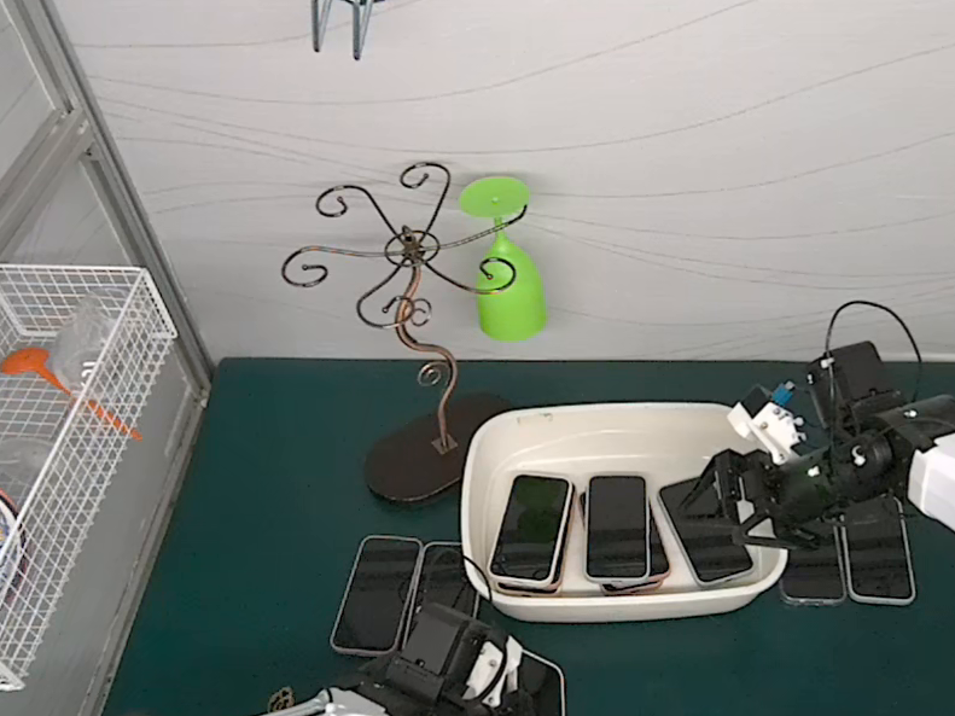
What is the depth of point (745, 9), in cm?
89.4
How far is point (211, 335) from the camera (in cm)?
122.1
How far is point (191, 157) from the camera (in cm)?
100.5
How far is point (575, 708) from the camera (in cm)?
92.2
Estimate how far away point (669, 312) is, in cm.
114.8
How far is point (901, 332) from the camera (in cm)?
73.8
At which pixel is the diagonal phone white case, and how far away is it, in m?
(878, 569), 1.008 m
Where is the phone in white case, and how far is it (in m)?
(802, 581), 1.012 m
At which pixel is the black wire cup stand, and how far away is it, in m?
(419, 245), 0.917 m
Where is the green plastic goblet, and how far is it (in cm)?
(512, 298), 101.7 cm
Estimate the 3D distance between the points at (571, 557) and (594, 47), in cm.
55.7
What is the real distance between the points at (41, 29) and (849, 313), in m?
0.826
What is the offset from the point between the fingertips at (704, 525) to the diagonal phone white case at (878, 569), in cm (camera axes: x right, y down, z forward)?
21.6, 6.1, 13.6
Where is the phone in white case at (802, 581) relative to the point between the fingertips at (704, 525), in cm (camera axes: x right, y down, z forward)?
13.0, 7.5, 14.0
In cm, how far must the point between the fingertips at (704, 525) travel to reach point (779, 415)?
13.1
